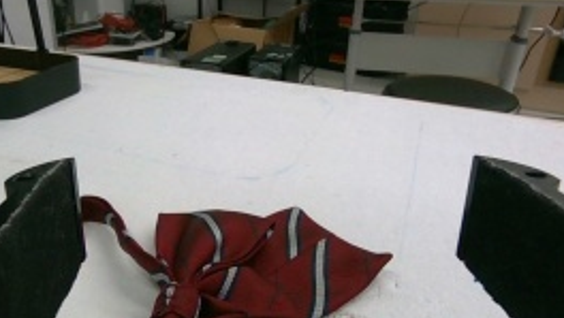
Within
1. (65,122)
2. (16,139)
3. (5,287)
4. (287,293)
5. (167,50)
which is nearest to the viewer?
(5,287)

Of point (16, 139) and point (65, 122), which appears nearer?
point (16, 139)

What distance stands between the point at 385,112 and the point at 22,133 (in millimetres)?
285

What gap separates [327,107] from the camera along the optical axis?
401mm

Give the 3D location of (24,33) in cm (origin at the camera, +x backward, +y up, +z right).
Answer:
(-208.7, 60.6, -123.1)

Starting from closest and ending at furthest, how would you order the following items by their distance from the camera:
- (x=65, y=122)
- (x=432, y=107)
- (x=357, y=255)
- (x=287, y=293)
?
(x=287, y=293) → (x=357, y=255) → (x=65, y=122) → (x=432, y=107)

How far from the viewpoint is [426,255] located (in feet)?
0.736

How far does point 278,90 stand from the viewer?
43.4cm

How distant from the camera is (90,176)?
0.269 metres

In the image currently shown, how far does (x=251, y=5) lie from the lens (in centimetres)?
319.3

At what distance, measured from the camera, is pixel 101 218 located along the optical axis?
0.222m

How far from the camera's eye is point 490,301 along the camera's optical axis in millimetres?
198

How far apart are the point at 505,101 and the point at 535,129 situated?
859 mm

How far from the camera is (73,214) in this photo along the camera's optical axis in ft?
0.302

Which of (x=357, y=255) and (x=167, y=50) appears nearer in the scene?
(x=357, y=255)

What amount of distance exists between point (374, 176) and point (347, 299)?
0.120 m

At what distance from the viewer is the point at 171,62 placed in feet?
9.340

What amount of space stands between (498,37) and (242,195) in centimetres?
207.0

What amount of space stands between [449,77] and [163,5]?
8.102 ft

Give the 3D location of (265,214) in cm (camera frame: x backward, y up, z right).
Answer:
(-24.5, -2.9, -0.9)

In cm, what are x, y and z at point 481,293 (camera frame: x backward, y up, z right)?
(-20.3, -5.6, 8.2)

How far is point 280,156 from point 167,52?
3.052 metres

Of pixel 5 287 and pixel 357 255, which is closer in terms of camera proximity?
pixel 5 287
